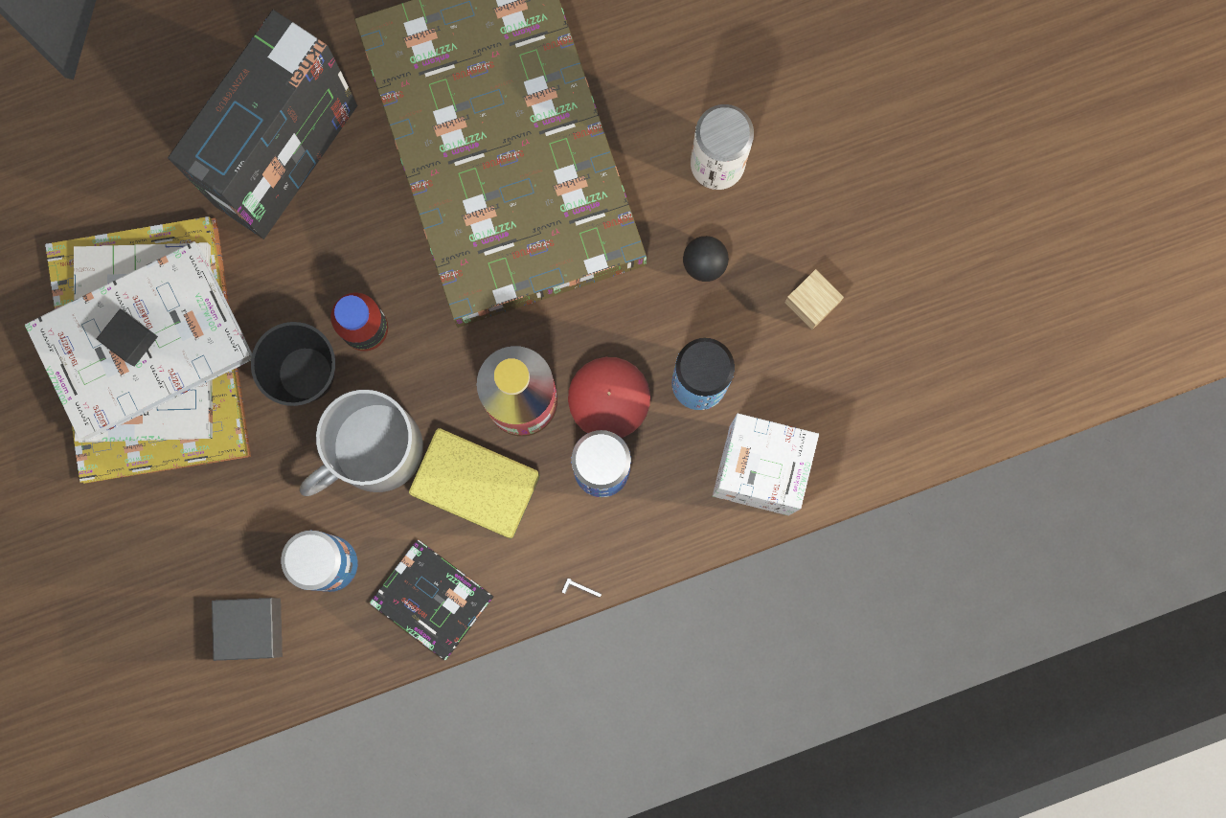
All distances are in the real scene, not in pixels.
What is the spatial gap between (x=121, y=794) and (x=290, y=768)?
0.763ft

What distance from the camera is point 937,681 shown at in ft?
9.362

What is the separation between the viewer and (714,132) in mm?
1891

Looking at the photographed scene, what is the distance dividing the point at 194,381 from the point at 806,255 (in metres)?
0.594

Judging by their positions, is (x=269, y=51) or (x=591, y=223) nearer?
(x=269, y=51)

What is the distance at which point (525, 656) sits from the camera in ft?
9.373

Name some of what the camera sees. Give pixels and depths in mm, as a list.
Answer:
- cup [293, 364]: 2001 mm
- box [501, 150]: 1971 mm

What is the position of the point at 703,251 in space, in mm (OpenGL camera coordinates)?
(86, 149, -1972)

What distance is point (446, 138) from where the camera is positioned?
1972mm

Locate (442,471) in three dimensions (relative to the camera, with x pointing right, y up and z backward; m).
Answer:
(-0.160, -0.059, -1.954)

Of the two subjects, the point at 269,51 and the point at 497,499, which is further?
the point at 497,499

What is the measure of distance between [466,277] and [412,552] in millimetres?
264

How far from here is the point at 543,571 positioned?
1.985 m

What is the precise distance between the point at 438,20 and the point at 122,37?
0.318 m

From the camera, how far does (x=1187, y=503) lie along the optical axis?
9.441ft

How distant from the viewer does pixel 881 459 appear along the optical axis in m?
1.996

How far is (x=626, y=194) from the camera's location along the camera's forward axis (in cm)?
202.1
